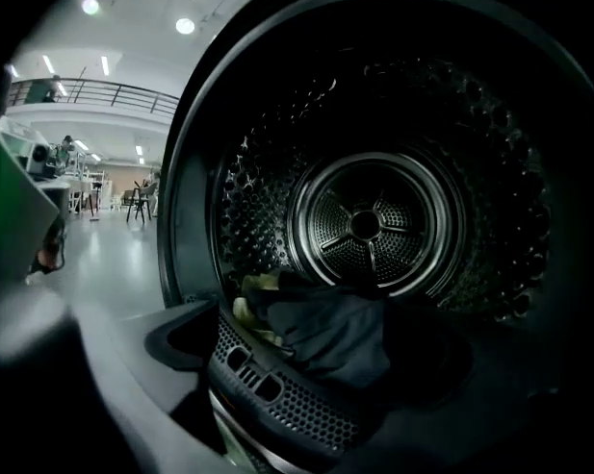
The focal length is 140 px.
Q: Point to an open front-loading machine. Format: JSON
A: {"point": [374, 219]}
